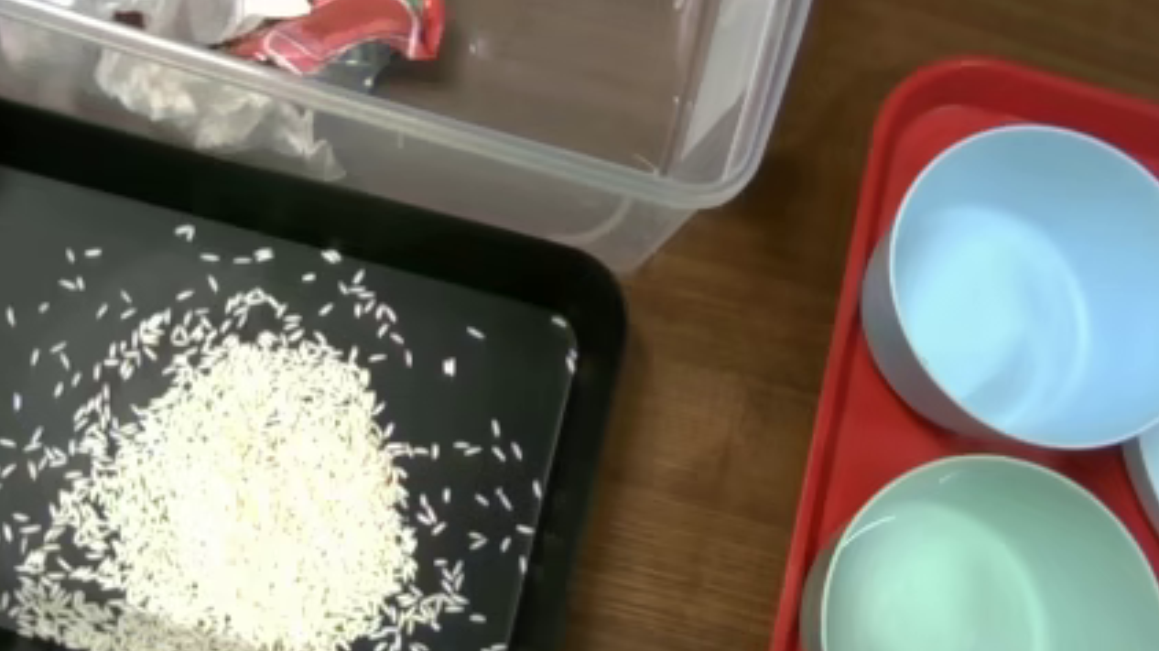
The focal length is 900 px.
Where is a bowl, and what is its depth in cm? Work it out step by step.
Position in the image: (1036, 298)
Edges: (1013, 436), (1064, 130)
Apparent span = √((1064 - 1013)² + (436 - 130)²) = 310 px
Actual span ≈ 11.6 cm
Depth = focal length × actual span / apparent span = 900 × 11.6 / 310 = 33.7 cm
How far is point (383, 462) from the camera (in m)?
0.33
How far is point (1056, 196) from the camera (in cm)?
34.5
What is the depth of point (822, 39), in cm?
38.3
